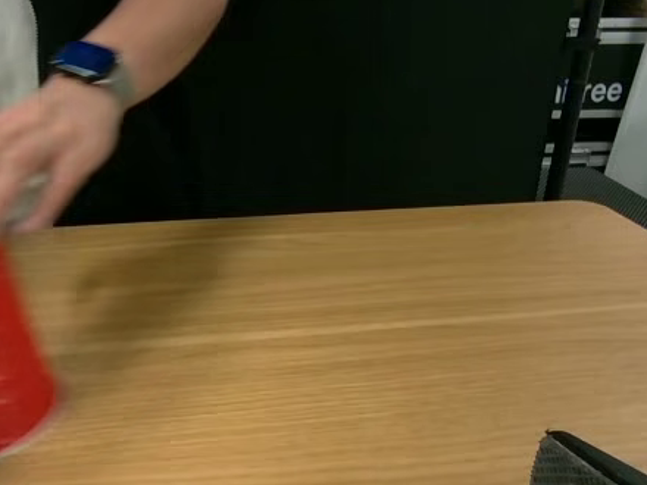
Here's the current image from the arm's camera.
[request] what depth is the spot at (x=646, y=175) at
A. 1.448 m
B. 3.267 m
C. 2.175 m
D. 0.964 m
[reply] C.
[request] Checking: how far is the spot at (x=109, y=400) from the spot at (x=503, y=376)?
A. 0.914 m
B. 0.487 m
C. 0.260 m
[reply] C.
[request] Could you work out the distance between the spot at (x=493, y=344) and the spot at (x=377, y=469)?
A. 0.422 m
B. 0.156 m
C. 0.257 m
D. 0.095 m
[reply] B.
